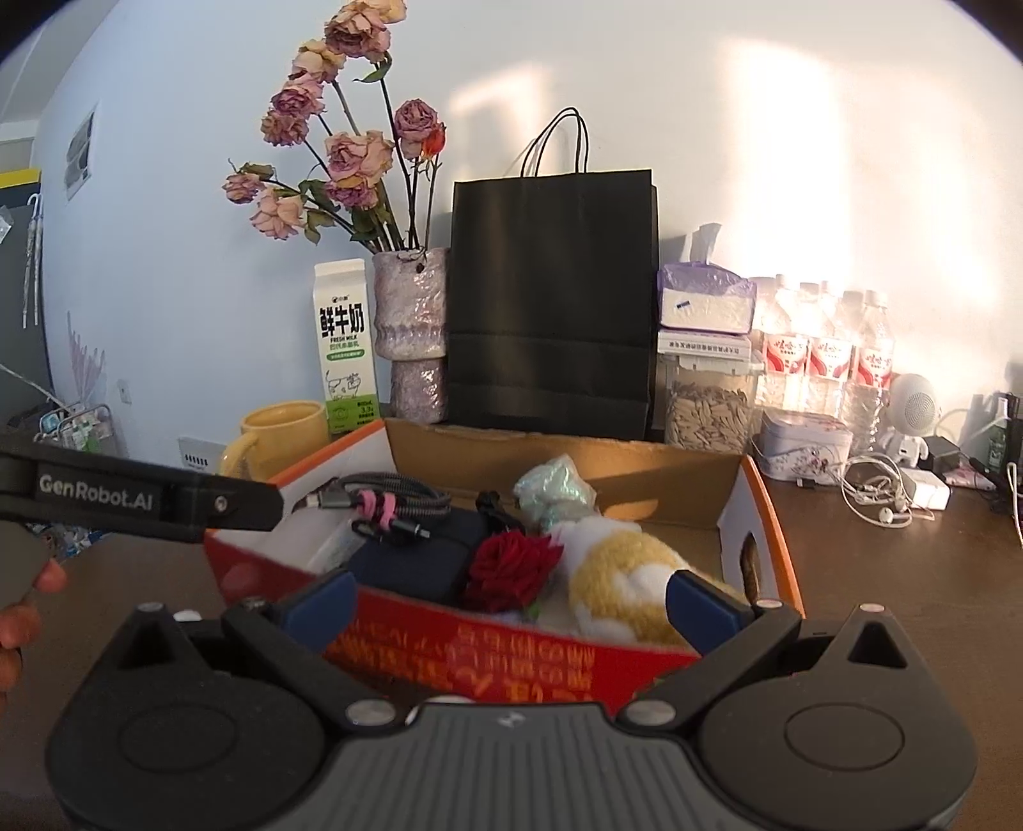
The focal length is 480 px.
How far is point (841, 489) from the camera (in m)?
0.440
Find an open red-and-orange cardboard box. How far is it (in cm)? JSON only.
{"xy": [474, 646], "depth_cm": 19.4}
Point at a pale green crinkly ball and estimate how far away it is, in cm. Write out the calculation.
Position in the image: (557, 493)
Edge pixels: (521, 510), (585, 482)
Span in the image = √((585 - 521)² + (510 - 482)²) = 70 px
Actual span ≈ 5.3 cm
Depth = focal length · actual span / span in the image = 480 · 5.3 / 70 = 36.3 cm
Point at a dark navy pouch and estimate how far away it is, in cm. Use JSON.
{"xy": [416, 557], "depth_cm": 27.1}
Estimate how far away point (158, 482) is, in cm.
10.6
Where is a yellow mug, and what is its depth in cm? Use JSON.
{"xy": [282, 435], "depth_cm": 42.3}
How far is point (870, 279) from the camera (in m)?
0.457
